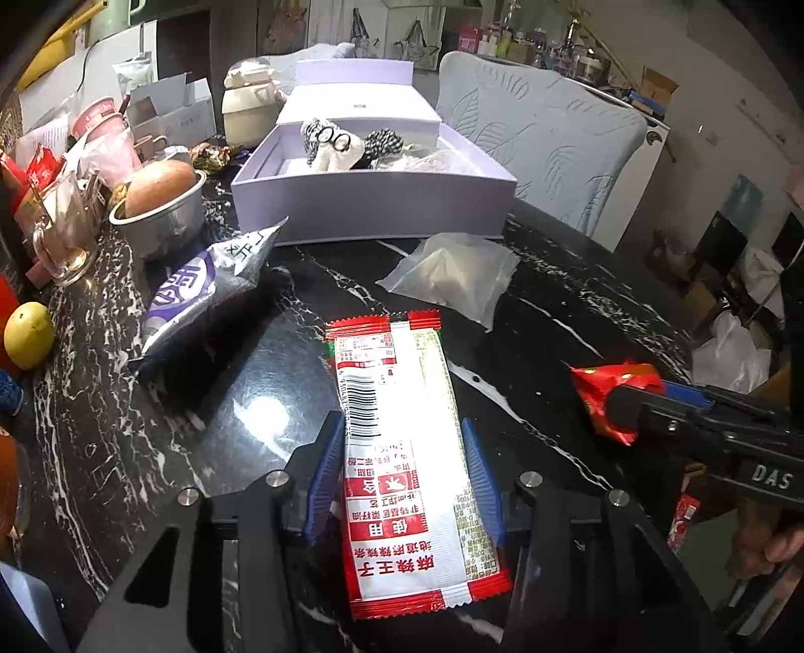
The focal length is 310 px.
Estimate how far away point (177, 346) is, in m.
0.147
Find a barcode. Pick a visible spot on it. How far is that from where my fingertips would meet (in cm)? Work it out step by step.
Where the fingertips would meet: at (400, 420), depth ≈ 13.1 cm
Barcode: at (358, 393), depth ≈ 12.7 cm
Forward = object depth - fingertip depth = 12.7 - 13.1 = -0.4 cm
Right of the fingertips ≈ -1.8 cm
Down from the fingertips ≈ -1.2 cm
Straight-line distance = sqrt(forward^2 + right^2 + down^2) = sqrt((-0.4)^2 + (-1.8)^2 + (-1.2)^2) = 2.2 cm
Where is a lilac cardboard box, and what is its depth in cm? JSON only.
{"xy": [350, 205], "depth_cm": 20.9}
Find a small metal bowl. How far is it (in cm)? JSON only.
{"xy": [155, 232], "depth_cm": 17.5}
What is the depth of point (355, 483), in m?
0.101
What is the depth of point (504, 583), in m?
0.077
